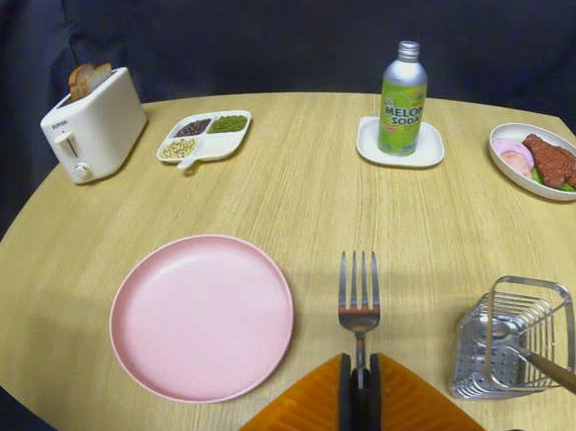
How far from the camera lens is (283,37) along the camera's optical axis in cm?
66.4

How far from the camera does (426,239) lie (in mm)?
356

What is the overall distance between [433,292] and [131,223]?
0.415m

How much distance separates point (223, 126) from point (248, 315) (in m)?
0.410

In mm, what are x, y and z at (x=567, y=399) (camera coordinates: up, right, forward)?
(-206, 251, 175)

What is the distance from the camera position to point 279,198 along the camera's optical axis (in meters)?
0.445

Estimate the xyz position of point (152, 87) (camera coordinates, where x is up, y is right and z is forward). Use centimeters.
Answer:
(44.0, -43.5, 87.6)

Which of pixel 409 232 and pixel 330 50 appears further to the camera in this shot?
pixel 330 50

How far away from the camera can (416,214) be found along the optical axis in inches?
15.25

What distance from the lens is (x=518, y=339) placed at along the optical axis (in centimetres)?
23.6

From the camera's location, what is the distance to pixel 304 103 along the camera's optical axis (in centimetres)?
65.2

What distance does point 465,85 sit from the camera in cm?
63.2

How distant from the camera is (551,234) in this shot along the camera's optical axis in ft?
1.062

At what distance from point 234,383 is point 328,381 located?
0.190m

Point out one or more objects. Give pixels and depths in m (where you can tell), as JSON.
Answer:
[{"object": "fork", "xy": [360, 320]}, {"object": "white toaster", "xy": [93, 124], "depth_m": 0.465}, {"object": "pink plate", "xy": [200, 316], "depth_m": 0.322}, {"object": "wooden table", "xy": [323, 191], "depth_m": 0.443}, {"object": "divided snack tray", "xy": [203, 133], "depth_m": 0.573}, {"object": "soda bottle", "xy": [402, 99], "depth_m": 0.386}]

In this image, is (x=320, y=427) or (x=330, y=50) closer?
(x=320, y=427)

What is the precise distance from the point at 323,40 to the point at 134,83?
23.88 inches
